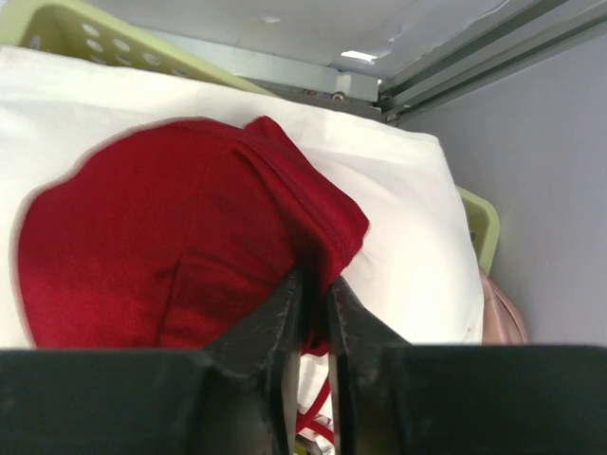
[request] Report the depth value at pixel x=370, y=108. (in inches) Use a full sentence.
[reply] From the lens, pixel x=370, y=108 is about 13.7 in away.
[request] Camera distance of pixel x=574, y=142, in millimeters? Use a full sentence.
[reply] Pixel x=574, y=142 has a depth from the camera of 219 mm.
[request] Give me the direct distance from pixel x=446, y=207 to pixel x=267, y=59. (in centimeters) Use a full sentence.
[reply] The distance of pixel x=446, y=207 from pixel x=267, y=59 is about 19.2 cm.
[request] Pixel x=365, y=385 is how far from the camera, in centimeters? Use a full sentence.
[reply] Pixel x=365, y=385 has a depth from the camera of 4.3 cm.
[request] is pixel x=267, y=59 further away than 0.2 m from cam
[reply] Yes
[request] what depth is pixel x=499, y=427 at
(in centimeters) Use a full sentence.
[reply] From the viewpoint of this photo, pixel x=499, y=427 is 3.0 cm away.
